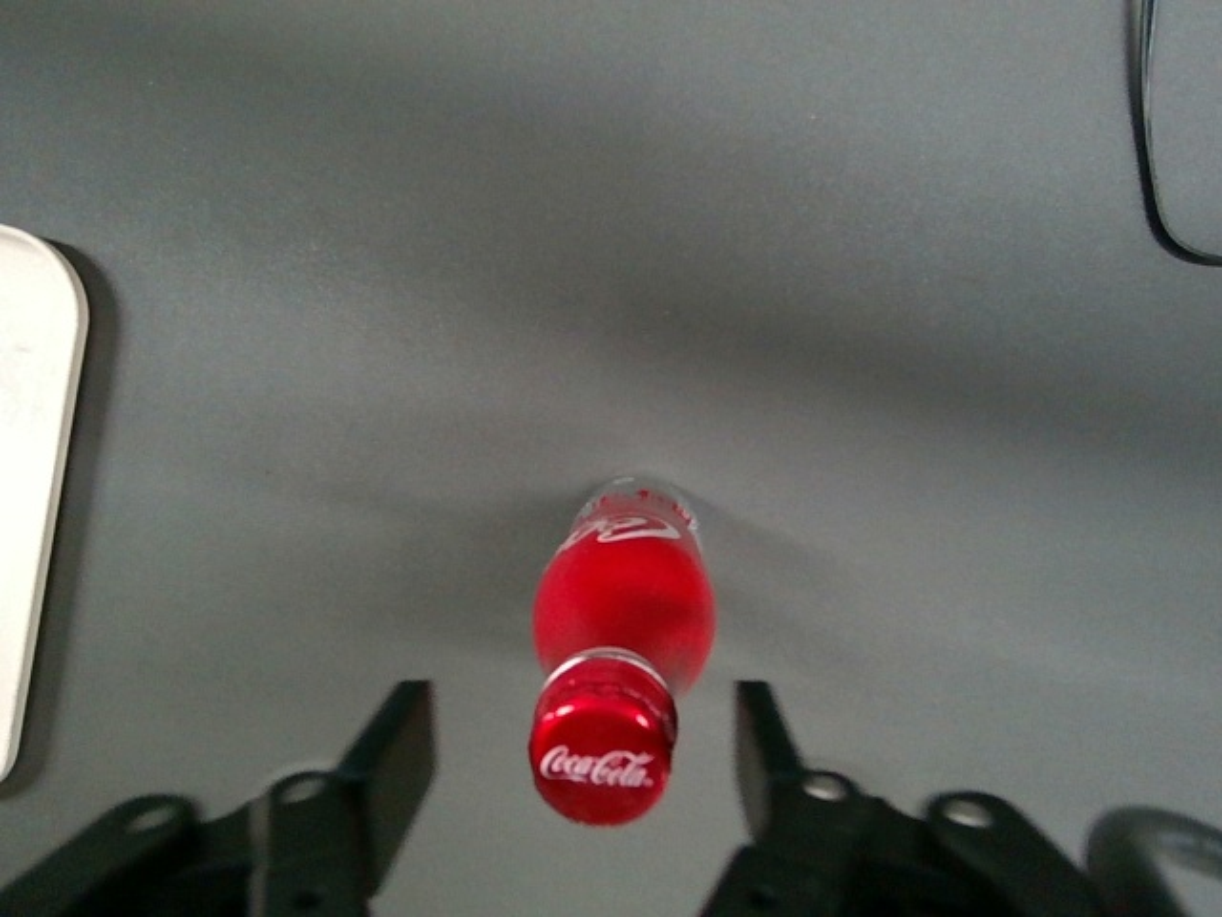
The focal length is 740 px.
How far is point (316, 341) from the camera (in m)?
0.308
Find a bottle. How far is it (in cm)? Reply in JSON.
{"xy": [625, 625], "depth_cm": 17.1}
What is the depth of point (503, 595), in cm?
31.8
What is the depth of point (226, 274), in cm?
30.7
